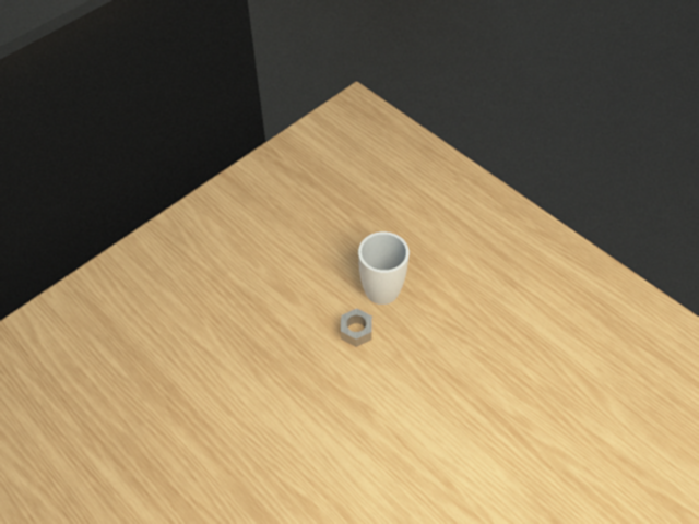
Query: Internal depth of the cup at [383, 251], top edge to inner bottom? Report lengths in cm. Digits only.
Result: 7
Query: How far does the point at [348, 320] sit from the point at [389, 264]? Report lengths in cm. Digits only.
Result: 8
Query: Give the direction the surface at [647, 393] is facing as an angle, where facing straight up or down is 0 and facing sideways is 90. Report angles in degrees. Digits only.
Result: 0
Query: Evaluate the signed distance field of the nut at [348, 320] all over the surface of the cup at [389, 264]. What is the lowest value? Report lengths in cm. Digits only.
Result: 2
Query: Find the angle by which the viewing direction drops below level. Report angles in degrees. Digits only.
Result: 54
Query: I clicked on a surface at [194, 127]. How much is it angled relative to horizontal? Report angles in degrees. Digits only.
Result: 90
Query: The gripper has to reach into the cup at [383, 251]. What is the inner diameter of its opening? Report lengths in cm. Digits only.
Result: 5
